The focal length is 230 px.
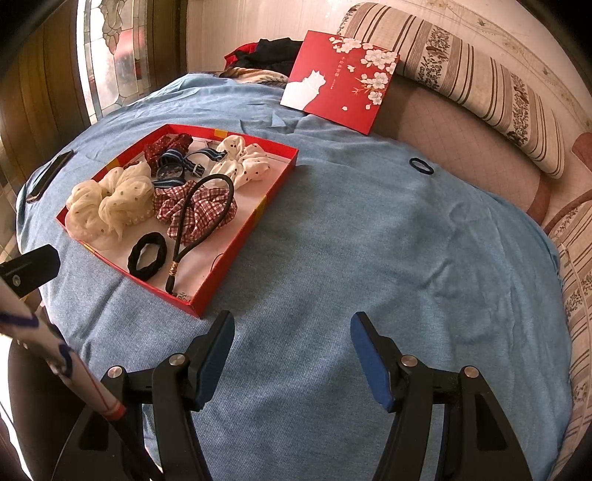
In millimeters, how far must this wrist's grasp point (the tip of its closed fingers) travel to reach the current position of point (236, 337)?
68

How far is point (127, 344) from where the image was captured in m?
0.147

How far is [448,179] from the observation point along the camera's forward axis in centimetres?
40.7

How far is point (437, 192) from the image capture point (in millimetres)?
349

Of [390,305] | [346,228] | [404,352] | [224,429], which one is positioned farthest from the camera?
[346,228]

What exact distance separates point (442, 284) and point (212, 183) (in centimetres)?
29.8

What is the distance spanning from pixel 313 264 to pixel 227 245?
3.44 inches

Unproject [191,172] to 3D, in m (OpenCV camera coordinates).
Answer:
(-0.132, -0.109, 0.264)

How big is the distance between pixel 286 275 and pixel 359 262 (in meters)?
0.081

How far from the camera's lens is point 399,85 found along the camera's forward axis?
1.355ft

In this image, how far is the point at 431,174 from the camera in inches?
15.26

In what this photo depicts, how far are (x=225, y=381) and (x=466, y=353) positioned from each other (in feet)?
0.823

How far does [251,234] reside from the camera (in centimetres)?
23.6

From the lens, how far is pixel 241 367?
158 mm

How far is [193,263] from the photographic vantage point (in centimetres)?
20.0

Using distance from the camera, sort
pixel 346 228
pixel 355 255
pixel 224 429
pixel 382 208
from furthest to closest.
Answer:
pixel 382 208 > pixel 346 228 > pixel 355 255 > pixel 224 429

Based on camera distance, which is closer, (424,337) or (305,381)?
(305,381)

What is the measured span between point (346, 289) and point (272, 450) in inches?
6.27

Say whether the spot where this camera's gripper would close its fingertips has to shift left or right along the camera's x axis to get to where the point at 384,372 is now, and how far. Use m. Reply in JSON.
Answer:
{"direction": "right", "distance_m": 0.031}

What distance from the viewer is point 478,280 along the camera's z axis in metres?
0.249

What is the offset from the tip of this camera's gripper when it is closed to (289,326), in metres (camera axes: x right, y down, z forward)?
(-0.004, 0.023, 0.055)

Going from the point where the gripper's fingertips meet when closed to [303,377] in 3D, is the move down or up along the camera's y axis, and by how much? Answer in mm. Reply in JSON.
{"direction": "down", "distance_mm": 59}

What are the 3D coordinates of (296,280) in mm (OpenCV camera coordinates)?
(4, 23, 213)

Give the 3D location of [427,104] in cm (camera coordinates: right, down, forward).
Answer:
(34.5, -38.4, 40.6)

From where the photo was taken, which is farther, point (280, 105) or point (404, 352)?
point (280, 105)

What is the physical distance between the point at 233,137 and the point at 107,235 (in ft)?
0.669

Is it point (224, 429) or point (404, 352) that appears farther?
point (404, 352)
